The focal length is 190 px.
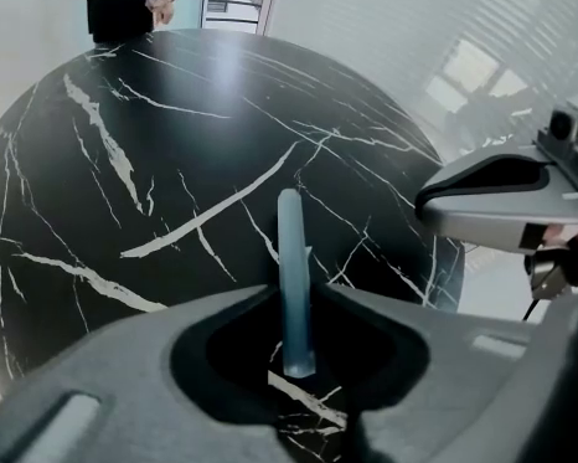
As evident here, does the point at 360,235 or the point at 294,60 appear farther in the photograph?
the point at 294,60

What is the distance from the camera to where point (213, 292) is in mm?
105

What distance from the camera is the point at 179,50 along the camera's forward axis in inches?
8.75

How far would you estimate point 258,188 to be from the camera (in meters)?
0.143

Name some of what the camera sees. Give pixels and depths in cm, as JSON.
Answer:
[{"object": "utility knife", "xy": [290, 235], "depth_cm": 11.4}]

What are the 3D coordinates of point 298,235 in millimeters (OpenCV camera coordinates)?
(6, 2, 114)

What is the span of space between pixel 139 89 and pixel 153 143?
0.392 ft

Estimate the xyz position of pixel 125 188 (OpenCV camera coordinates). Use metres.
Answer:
(-0.121, -0.027, 0.111)

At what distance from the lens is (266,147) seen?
0.165 metres

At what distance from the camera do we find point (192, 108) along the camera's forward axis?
6.43 inches

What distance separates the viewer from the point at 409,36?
263mm

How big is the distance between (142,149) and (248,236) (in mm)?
122

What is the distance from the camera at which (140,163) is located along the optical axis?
122 mm

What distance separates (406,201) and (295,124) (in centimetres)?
15.6

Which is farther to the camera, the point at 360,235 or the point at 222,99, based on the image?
the point at 222,99

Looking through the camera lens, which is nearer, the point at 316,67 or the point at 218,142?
the point at 218,142

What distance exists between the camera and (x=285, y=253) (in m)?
0.110

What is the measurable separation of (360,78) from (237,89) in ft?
1.236
